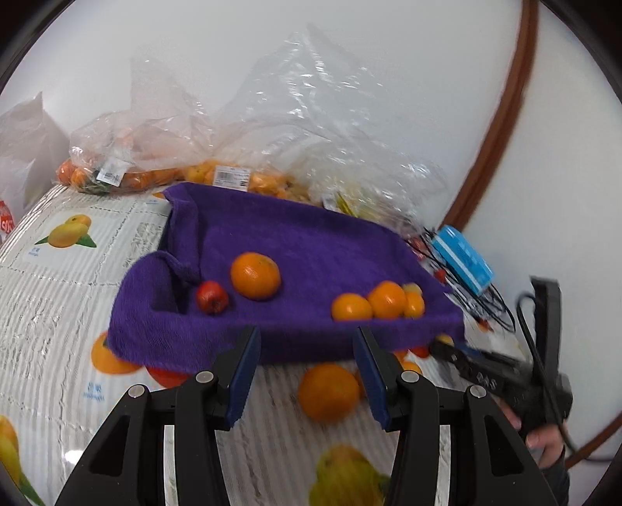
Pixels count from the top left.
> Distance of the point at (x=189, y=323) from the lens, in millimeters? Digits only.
123
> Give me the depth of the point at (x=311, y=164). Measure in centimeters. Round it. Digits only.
34
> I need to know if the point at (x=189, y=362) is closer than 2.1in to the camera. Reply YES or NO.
NO
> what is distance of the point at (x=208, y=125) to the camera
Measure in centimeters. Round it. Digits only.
21
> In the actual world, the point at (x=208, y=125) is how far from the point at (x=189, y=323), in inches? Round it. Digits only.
8
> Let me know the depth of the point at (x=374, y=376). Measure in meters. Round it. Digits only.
0.08
